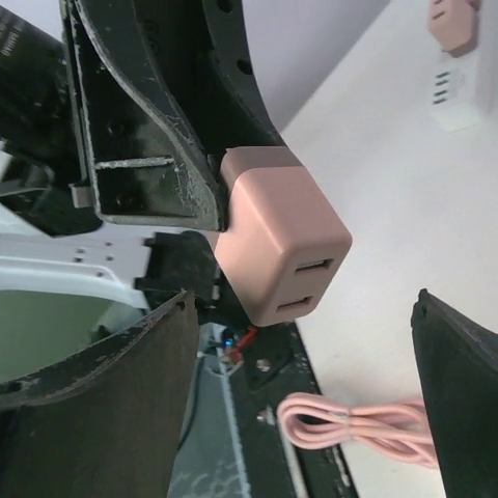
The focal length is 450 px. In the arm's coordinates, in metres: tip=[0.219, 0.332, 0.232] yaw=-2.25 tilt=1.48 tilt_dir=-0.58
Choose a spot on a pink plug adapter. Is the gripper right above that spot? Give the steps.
Pink plug adapter: pixel (283, 244)
Where the gripper would land: (306, 299)
Offset right in the image ≈ 0.023 m (measured parallel to the ground, though from here the point appears left of the landing spot)
Offset up in the image ≈ -0.001 m
Image right, in the arm's axes = (cos(yaw), sin(yaw)) = (cos(-2.25), sin(-2.25)) = (-0.628, -0.778)
Image up, in the arm's axes = (-sin(yaw), cos(yaw)) = (0.778, -0.628)
Move = offset right · image right + offset up · image up = 0.023 · (-0.628, -0.778) + (-0.001) · (0.778, -0.628) = (-0.015, -0.017) m
Goal = tip + move = (0.219, 0.332) + (-0.015, -0.017) = (0.204, 0.315) m
Distance to move = √((-0.015)² + (-0.017)²) = 0.023 m
Lined up (within 0.02 m)? 0.023 ≥ 0.02, so no
